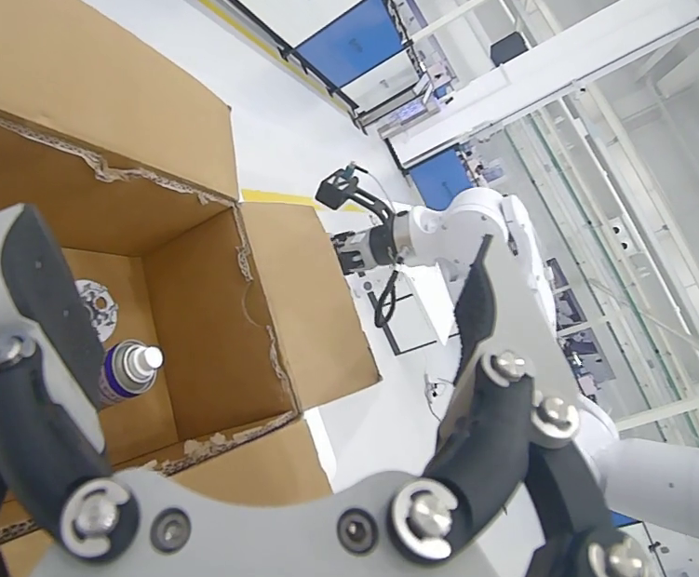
Between the spot at <411, 328> and the spot at <357, 47>, the one more in the foreground is the spot at <411, 328>.
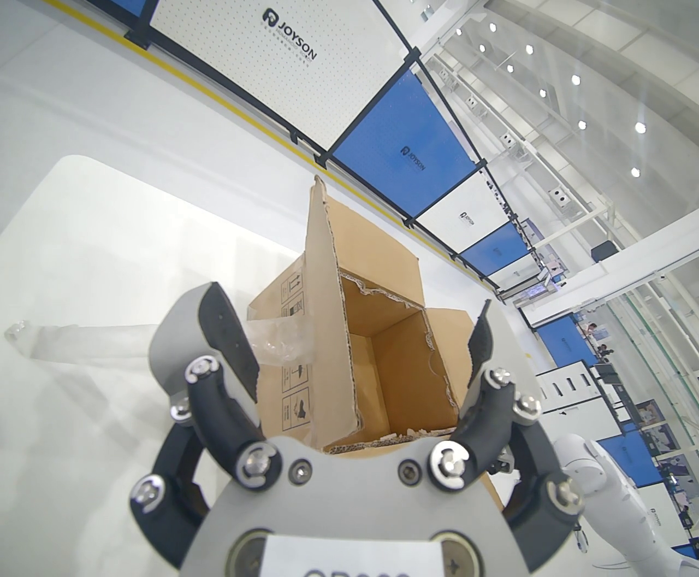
Between the spot at <512, 63> and the spot at <284, 249>, the one more in the foreground is the spot at <284, 249>.
